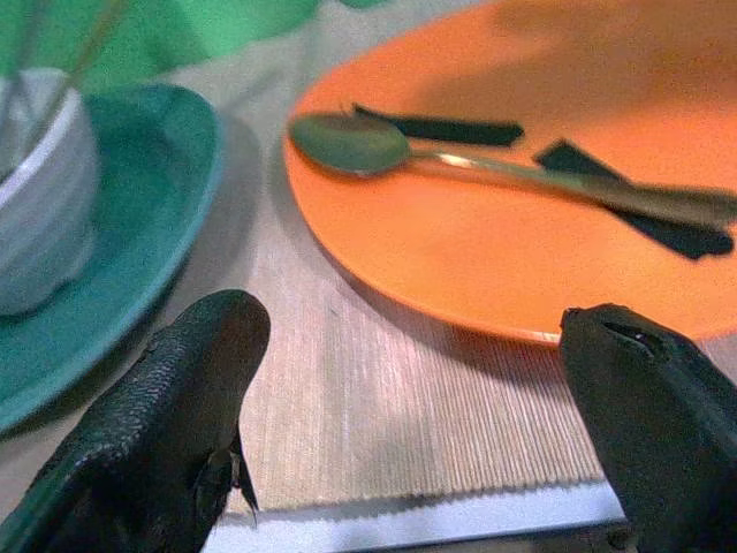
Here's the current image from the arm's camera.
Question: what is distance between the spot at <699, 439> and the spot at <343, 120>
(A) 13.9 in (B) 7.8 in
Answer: (B) 7.8 in

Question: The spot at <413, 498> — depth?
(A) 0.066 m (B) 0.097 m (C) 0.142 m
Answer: (C) 0.142 m

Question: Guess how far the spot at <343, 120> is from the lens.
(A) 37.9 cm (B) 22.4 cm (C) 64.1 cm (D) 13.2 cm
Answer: (B) 22.4 cm

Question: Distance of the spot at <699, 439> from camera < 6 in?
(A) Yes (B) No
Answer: (A) Yes

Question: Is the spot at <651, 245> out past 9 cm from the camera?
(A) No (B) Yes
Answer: (B) Yes

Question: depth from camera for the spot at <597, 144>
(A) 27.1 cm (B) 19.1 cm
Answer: (B) 19.1 cm

